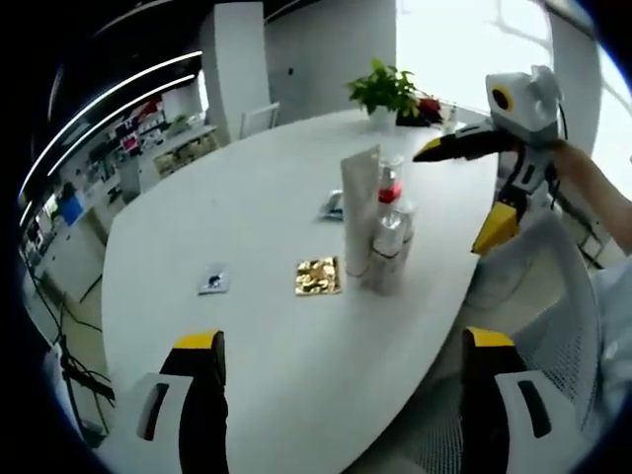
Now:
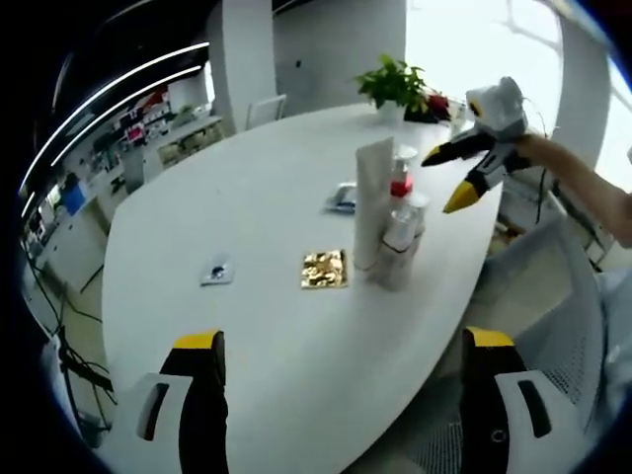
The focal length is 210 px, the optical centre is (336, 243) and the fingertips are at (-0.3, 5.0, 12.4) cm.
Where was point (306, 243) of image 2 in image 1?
[300, 251]
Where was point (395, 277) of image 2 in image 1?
[387, 283]
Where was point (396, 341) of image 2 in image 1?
[389, 344]
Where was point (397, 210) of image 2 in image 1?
[386, 217]
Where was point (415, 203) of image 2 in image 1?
[402, 209]
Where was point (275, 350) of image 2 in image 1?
[272, 355]
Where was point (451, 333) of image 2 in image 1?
[445, 335]
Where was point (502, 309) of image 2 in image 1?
[496, 309]
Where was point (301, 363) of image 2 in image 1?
[298, 368]
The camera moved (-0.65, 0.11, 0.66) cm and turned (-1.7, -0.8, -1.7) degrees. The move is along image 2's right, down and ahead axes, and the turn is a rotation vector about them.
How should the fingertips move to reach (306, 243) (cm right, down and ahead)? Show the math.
Same point in image 1: (300, 251)
Lens distortion: small
With the camera's turn undone = (300, 251) rotated by (1.7, 0.8, 1.7) degrees = (303, 244)
Shift in x = 303 - 306 = -3 px, too small to triangulate
Depth ≈ 33.6 cm
Right of the camera = (x - centre x) × depth / focal length = (306 - 336) × 33.6 / 210 = -4.8 cm
Down from the camera = (y - centre y) × depth / focal length = (243 - 243) × 33.6 / 210 = 0.0 cm
From the fingertips = (right, down, depth) - fingertips = (-4.8, 0.0, 33.6) - (-0.3, 5.0, 12.4) = (-4.5, -5.0, 21.2) cm
Would closing now pinch that exact spot? no
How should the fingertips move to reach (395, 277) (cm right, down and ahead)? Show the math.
Same point in image 1: (387, 283)
Lens distortion: small
With the camera's turn undone = (387, 283) rotated by (1.7, 0.8, 1.7) degrees = (389, 278)
Shift in x = 389 - 395 = -6 px, too small to triangulate
Depth ≈ 27.9 cm
Right of the camera ≈ 8.1 cm
Down from the camera ≈ 4.8 cm
From the fingertips = (right, down, depth) - fingertips = (8.1, 4.8, 27.9) - (-0.3, 5.0, 12.4) = (8.4, -0.2, 15.5) cm
Would closing now pinch that exact spot? no
